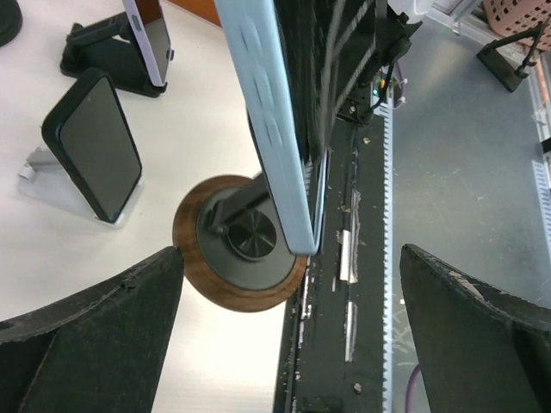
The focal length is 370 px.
If this image were projected onto a see-through screen, is the black phone on the left or right for viewers on the projector's side? left
Is nudging the black phone to the left in the camera frame the way to close the gap between it and the gripper? no
